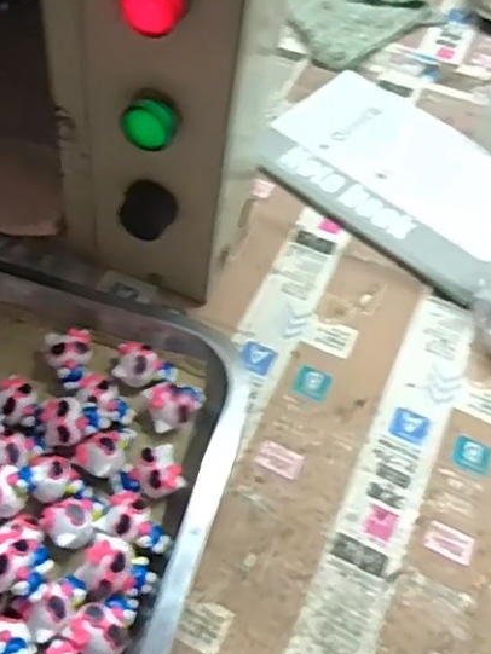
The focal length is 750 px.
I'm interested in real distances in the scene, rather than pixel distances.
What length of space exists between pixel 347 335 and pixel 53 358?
0.181 m

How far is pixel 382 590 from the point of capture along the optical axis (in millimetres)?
397

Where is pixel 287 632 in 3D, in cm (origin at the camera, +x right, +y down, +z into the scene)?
(1.8, 14.6, 37.8)

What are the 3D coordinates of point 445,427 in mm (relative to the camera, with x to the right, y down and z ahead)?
(111, 56, 454)

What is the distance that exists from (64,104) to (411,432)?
10.51 inches

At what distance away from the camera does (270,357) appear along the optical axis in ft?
1.520

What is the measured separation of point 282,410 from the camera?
0.443 m

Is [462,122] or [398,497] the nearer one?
[398,497]

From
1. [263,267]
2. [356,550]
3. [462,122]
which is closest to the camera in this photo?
[356,550]

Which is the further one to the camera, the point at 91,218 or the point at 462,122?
the point at 462,122

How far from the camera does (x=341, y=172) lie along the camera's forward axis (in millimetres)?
549

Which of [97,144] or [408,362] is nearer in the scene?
[97,144]

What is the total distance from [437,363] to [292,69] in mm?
288

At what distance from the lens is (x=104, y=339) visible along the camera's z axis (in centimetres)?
44.3

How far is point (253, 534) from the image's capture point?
40.1cm

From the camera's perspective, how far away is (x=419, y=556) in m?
0.409

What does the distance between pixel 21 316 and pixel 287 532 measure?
0.668 ft

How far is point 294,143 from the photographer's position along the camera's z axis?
1.830 feet

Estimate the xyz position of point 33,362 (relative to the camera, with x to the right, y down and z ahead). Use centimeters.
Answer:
(-12.6, 2.1, 43.4)

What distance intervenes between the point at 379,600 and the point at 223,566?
78mm

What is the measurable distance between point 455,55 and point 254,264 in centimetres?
29.9

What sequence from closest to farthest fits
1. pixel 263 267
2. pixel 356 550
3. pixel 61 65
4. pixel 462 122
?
pixel 61 65
pixel 356 550
pixel 263 267
pixel 462 122

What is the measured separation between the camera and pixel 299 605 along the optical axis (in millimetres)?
386
